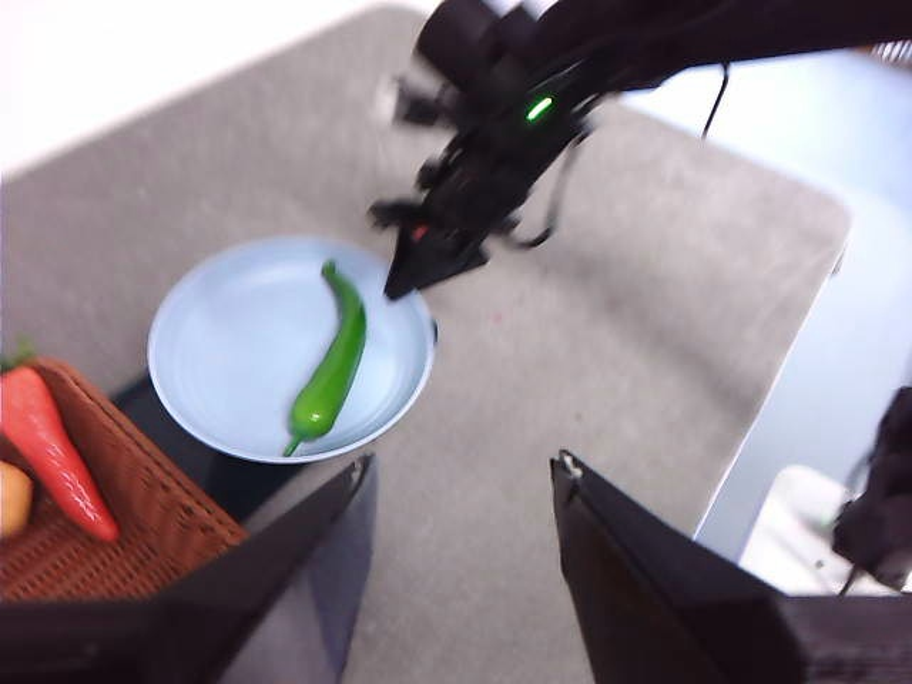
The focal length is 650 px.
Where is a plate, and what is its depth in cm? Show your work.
Pixel: (230, 334)
Opposite edges: (147, 350), (433, 350)
Size in pixels = 433 - 147 = 286 px
Real size ≈ 23.9 cm
Distance = focal length × real size / size in pixels = 650 × 23.9 / 286 = 54.3 cm
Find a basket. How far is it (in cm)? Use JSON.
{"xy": [127, 499], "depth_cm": 46.6}
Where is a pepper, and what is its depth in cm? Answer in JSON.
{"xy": [331, 366], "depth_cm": 55.9}
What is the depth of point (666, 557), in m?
0.087
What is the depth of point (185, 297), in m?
0.593
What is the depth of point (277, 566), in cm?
8.6
